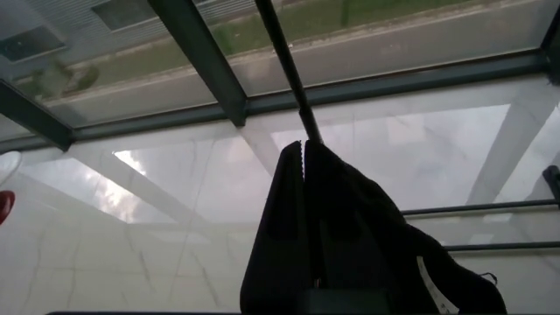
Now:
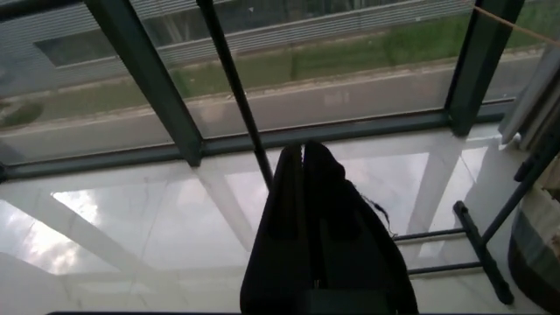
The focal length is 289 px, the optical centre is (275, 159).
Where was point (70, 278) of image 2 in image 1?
[133, 230]
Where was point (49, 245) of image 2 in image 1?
[118, 197]
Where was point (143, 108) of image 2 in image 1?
[191, 67]
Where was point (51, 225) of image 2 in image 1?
[115, 181]
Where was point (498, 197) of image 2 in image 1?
out of view
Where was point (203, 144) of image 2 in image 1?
[247, 103]
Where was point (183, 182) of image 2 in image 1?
[228, 142]
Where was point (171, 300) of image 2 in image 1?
[221, 256]
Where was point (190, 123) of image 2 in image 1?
[233, 80]
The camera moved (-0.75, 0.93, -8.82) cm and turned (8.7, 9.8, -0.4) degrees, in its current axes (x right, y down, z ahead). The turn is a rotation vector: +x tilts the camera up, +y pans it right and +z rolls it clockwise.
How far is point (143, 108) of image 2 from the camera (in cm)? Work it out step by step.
Match in image 1: (191, 67)
Lens distortion: small
Without the rotation = (191, 67) rotated by (-8.7, -9.8, 0.4) degrees = (139, 108)
Parallax in x = 139 − 143 = -4 px, too small to triangulate
Estimated depth ≈ 158.3 cm
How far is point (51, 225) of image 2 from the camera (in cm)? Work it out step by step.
Match in image 1: (115, 181)
Lens distortion: small
Without the rotation = (115, 181) rotated by (-8.7, -9.8, 0.4) degrees = (37, 230)
Parallax in x = 37 − 51 = -14 px
Pixels from centre = 37 − 275 = -238 px
Depth = (focal length × move right − pixels from centre × move ahead) / parallax = (289 × (-0.75) − (-238) × (-8.82)) / (-14) = (-216.75 − 2099.16) / (-14) = -2315.91 / (-14) = 165.4 cm
